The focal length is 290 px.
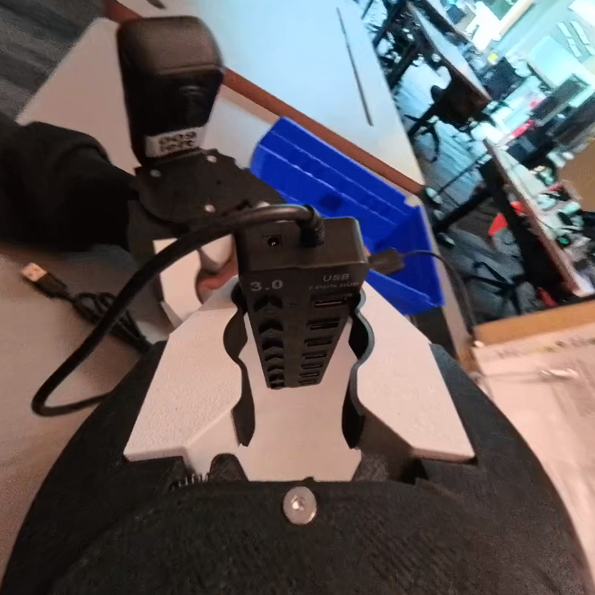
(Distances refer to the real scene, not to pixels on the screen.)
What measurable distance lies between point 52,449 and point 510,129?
233.34 inches

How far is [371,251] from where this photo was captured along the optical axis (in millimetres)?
558

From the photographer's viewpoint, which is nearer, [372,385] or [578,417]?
[372,385]

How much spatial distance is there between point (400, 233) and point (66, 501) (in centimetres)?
54.5

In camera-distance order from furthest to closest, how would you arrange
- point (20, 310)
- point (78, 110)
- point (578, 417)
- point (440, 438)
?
point (78, 110) → point (578, 417) → point (20, 310) → point (440, 438)

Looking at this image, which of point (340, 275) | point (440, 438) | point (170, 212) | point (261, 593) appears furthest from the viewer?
point (170, 212)

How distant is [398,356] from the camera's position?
8.5 cm

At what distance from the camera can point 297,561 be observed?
0.042m

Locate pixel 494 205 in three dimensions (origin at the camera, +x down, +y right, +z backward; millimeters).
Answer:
(-755, 1623, -2386)

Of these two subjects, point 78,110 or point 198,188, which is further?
point 78,110

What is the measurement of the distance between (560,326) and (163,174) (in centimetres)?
44.2

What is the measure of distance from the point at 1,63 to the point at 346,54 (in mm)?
1363

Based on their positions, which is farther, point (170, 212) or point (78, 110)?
point (78, 110)

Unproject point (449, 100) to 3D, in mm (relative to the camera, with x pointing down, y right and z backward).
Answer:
(-2019, 1561, -2991)

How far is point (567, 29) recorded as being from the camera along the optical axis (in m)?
4.542

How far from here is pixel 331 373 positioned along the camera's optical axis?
37.3cm

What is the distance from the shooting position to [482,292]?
250.0 cm

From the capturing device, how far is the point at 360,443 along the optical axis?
75 mm

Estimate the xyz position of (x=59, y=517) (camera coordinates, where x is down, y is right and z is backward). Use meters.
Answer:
(0.039, -0.042, -0.050)

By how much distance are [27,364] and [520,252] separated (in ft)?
6.619

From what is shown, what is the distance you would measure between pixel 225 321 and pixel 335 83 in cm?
93.7

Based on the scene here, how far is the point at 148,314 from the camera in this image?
11.45 inches

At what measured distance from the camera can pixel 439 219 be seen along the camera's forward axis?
2.752m
